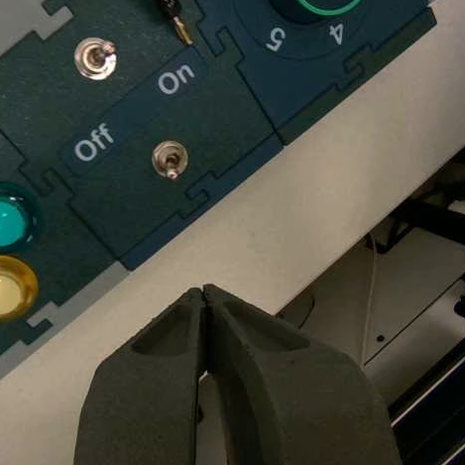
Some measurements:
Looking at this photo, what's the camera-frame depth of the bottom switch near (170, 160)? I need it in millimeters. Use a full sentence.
The distance between the lens and the bottom switch near (170, 160) is 201 millimeters.

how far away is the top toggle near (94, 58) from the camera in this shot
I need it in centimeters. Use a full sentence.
Along the camera's viewing axis, the top toggle near (94, 58) is 18 centimeters out.

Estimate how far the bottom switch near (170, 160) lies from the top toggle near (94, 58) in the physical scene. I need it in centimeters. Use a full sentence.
The actual distance between the top toggle near (94, 58) and the bottom switch near (170, 160) is close to 5 centimeters.

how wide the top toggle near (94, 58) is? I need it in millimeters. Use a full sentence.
The breadth of the top toggle near (94, 58) is about 17 millimeters.

